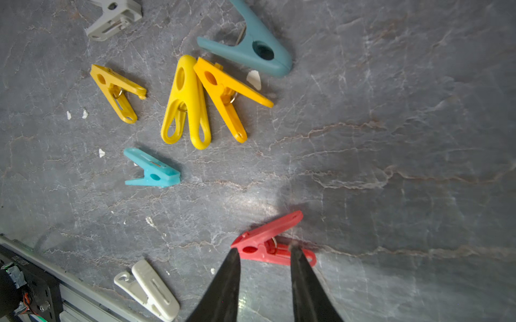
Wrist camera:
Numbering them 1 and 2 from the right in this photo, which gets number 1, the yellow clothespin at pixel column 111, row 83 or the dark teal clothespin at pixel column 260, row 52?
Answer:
the dark teal clothespin
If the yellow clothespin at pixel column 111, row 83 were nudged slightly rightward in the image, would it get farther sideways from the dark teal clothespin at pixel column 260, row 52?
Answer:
no
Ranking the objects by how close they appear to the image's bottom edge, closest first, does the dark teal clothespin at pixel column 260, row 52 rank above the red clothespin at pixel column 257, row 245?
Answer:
no
